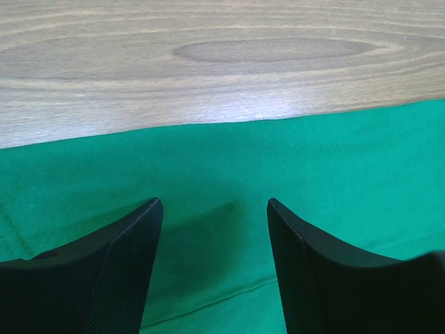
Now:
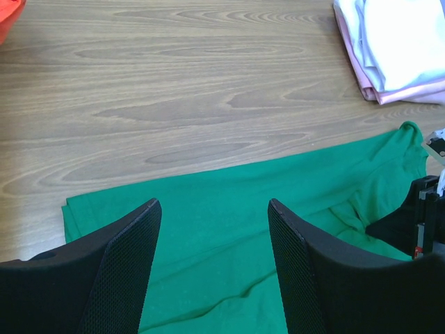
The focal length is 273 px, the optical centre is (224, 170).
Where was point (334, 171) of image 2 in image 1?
out of view
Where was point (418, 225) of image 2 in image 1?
out of view
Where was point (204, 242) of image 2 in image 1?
hidden
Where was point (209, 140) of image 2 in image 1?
[305, 25]
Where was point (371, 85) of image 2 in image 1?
out of view
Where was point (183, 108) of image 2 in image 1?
out of view
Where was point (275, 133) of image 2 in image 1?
[418, 32]
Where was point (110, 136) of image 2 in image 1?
out of view
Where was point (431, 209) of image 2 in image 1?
out of view
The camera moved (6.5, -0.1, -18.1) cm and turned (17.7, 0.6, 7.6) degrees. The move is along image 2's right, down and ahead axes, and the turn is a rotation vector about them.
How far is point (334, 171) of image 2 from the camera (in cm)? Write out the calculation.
In image 1: out of view, so can't triangulate
Depth ≈ 43.6 cm
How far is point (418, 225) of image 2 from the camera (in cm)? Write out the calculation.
In image 1: out of view, so can't triangulate
Depth ≈ 32.8 cm
